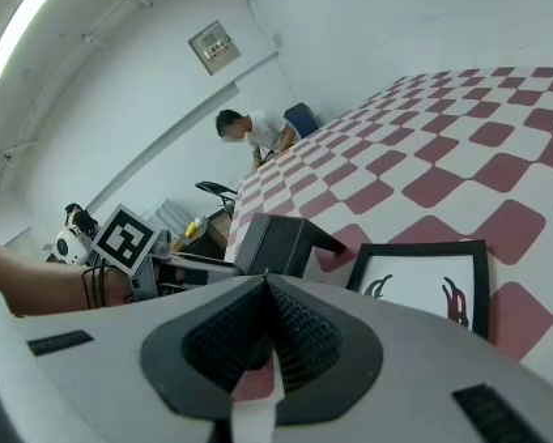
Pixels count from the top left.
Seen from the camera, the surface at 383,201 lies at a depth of 319 millimeters.
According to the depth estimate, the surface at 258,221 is 313 millimeters from the camera.
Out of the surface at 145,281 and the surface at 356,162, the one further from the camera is the surface at 356,162.
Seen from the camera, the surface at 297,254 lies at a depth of 231 millimeters.
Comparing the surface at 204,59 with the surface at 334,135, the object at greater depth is the surface at 204,59.
